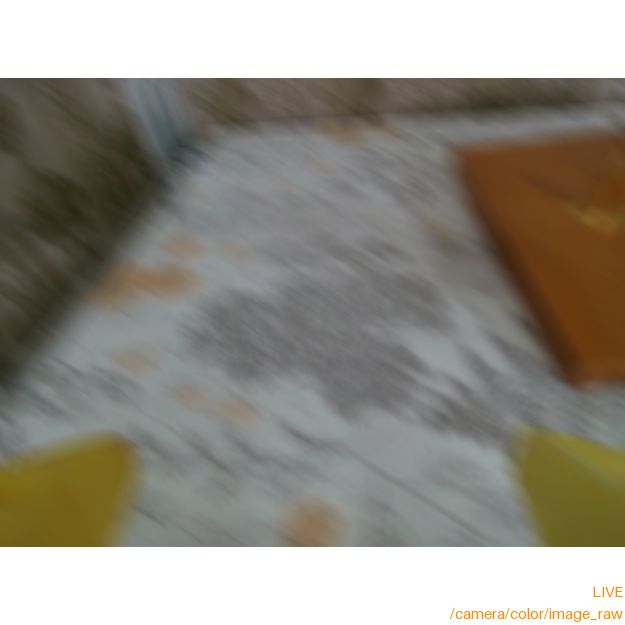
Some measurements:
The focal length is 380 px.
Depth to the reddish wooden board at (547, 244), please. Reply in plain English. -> It's 8.6 in away.
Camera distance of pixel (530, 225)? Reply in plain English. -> It's about 9.1 in away.
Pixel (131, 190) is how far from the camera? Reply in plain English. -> I'd say 16.2 in.
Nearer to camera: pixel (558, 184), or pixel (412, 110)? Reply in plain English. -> The nearer one is pixel (558, 184).
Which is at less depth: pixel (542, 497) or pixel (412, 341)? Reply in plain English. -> Going with pixel (542, 497).
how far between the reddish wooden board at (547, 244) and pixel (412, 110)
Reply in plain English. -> 10.3 in or so.
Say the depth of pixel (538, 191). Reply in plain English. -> Its depth is about 9.9 in.
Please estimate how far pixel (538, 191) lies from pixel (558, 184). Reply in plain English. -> Estimated: 0.6 in.
